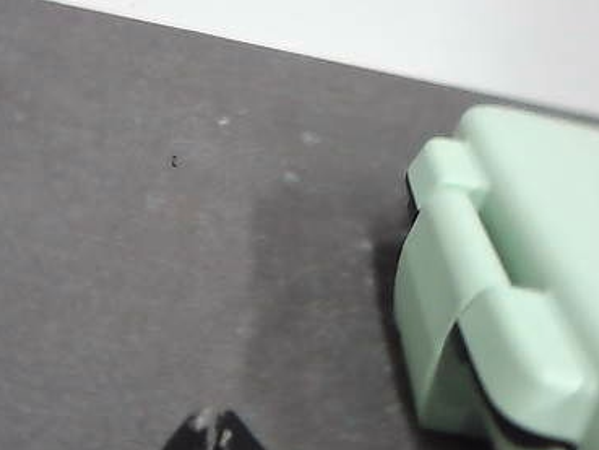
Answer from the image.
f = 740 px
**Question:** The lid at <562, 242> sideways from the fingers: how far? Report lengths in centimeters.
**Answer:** 12.9 to the right

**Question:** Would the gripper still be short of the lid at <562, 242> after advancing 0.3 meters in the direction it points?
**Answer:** no

